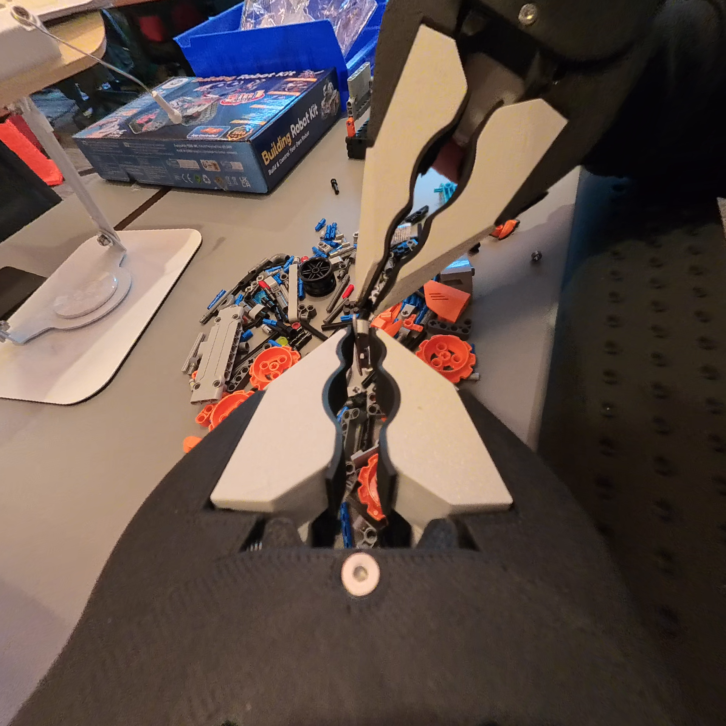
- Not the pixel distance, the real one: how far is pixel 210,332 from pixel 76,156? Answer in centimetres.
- 370.3 centimetres
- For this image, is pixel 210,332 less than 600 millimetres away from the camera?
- yes
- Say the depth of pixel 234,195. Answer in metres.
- 0.397 metres
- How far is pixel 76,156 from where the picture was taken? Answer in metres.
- 2.581 metres
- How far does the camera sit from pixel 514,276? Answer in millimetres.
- 255 millimetres
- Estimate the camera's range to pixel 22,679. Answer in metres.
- 0.157 metres
